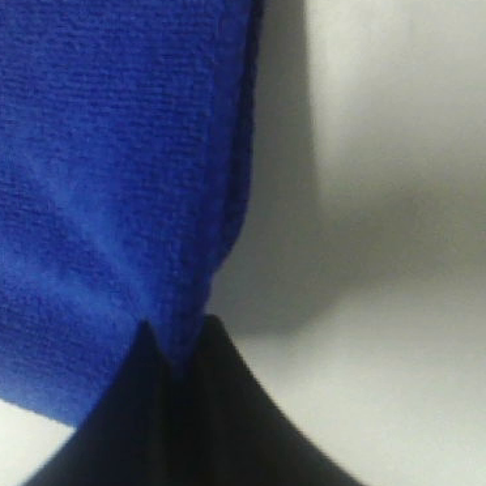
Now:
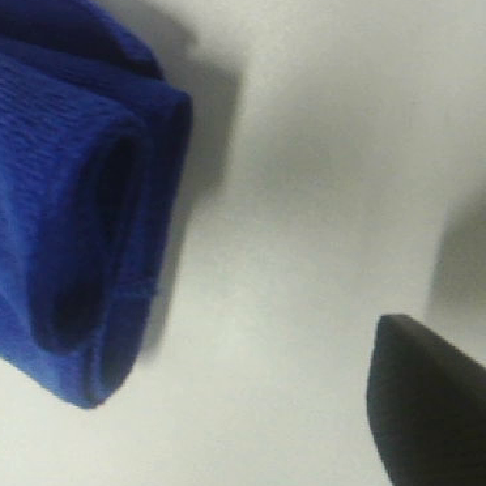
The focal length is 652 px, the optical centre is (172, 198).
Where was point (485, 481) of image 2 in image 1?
on the gripper
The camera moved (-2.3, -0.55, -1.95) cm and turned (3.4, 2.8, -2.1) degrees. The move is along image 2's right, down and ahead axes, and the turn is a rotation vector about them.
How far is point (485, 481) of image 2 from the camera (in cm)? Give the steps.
Match in image 1: it moves with the camera, so can't triangulate
Depth by eye ≈ 8.2 cm
